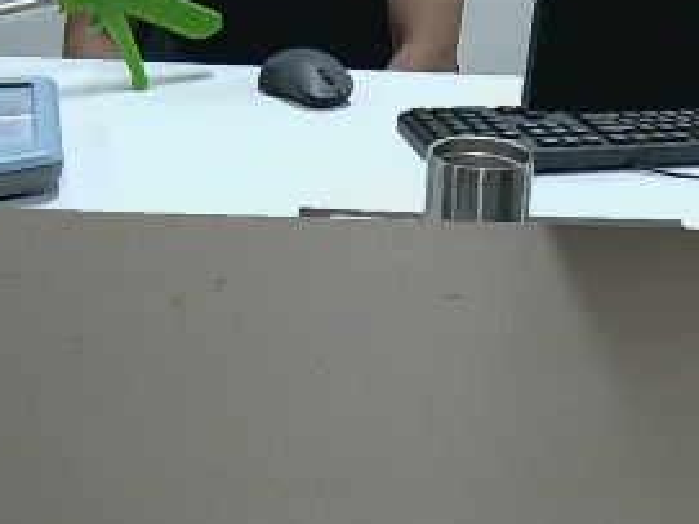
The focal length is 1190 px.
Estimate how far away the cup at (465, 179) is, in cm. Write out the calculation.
Physical size: about 5.4 cm
Endpoints: (426, 179), (530, 179)
Size in the image = 530 - 426 = 104 px
Depth = focal length * physical size / size in the image = 1190 * 5.4 / 104 = 61.8 cm
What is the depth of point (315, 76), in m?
1.117
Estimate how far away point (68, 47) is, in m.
1.273
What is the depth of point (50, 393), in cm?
42.6
